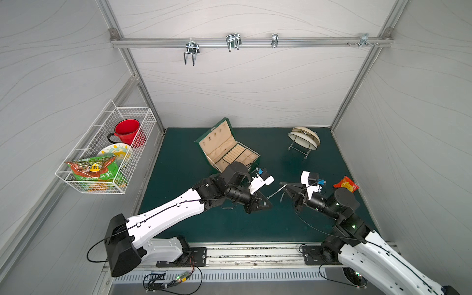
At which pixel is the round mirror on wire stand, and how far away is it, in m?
(305, 140), 0.942 m
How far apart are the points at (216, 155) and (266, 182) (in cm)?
48.1
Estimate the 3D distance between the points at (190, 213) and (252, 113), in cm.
82.8
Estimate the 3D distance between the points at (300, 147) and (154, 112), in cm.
92.7
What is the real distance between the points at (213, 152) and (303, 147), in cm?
54.9
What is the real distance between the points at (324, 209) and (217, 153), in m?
0.609
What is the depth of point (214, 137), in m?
0.979
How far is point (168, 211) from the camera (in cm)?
45.8
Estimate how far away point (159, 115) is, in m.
1.166
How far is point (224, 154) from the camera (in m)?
1.023
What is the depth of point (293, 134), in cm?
98.5
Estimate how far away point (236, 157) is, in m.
1.021
